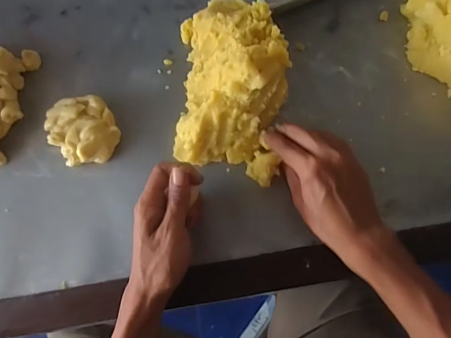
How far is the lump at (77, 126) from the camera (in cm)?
45.0
